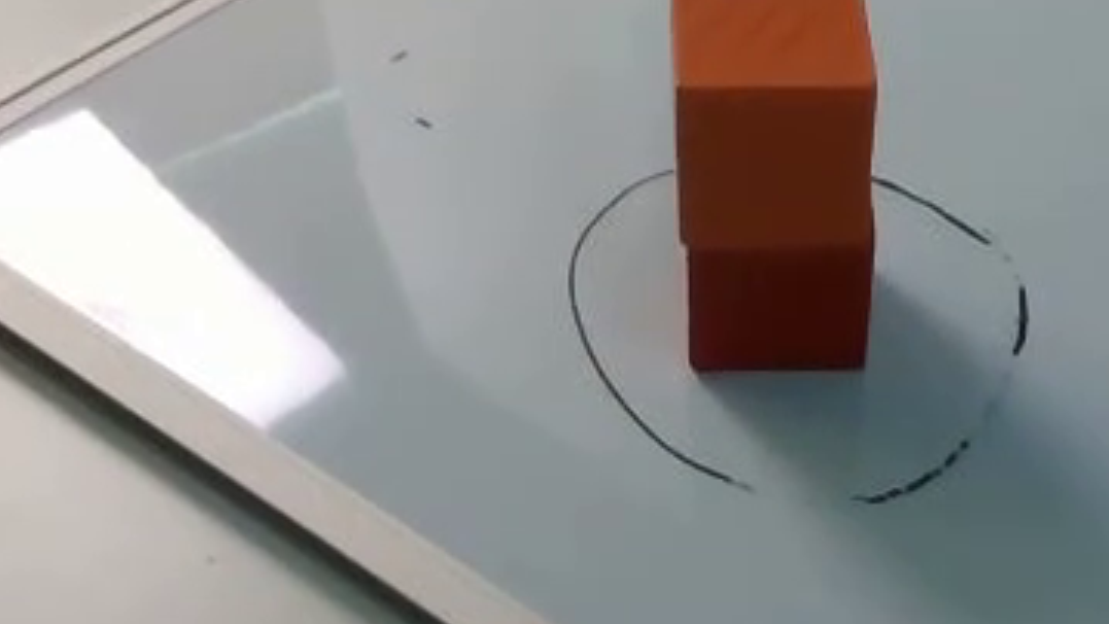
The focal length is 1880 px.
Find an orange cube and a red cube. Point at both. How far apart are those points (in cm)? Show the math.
Orange cube: pixel (773, 97), depth ~ 45.6 cm
Red cube: pixel (780, 301), depth ~ 50.9 cm
Offset in the image plane ~ 4.2 cm
Depth offset = 50.9 - 45.6 = 5.3 cm
Straight-line distance = sqrt(offset in the image plane**2 + depth offset**2) = sqrt(4.2**2 + 5.3**2) = 6.8 cm
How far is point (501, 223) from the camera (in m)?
0.574
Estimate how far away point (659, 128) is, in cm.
60.6
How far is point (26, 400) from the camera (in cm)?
52.9
